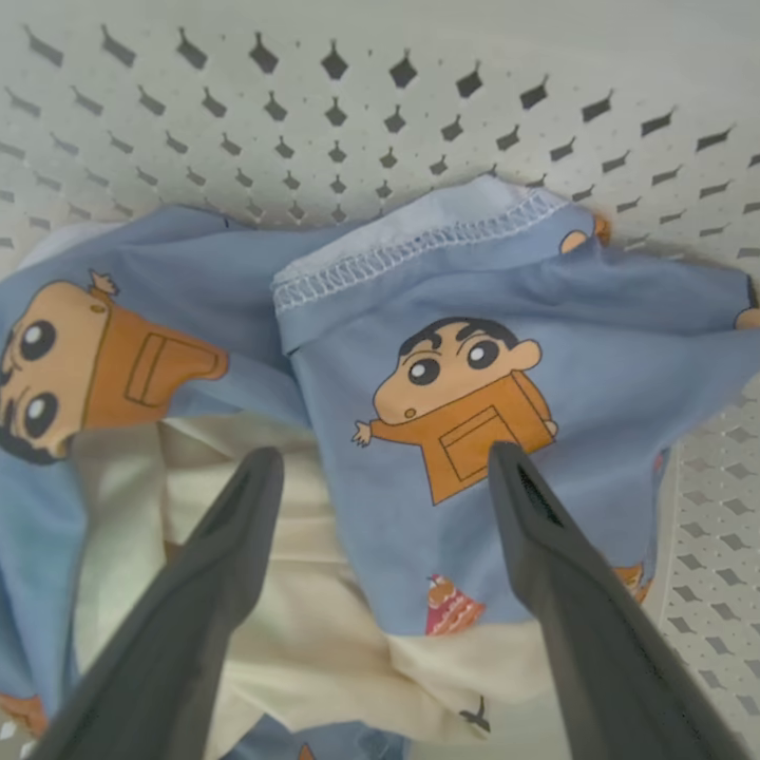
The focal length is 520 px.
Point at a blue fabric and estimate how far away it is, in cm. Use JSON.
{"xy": [588, 355], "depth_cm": 12.8}
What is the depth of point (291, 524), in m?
0.13
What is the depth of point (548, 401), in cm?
13.0
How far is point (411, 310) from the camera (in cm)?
12.9
